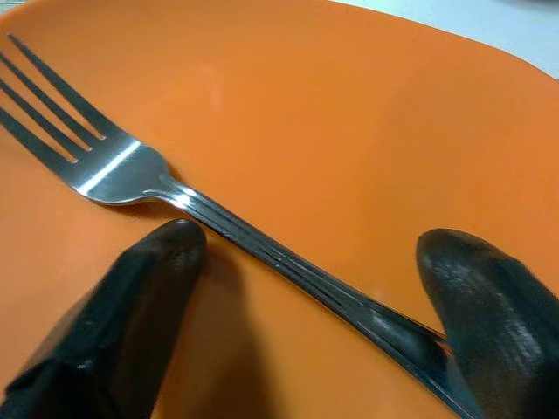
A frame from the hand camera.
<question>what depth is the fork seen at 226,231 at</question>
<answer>4.0 inches</answer>
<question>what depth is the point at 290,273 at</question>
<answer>3.8 inches</answer>
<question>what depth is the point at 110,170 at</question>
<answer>4.3 inches</answer>
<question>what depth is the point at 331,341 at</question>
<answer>3.6 inches</answer>
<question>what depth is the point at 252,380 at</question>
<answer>3.3 inches</answer>
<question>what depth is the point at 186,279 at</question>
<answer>3.4 inches</answer>
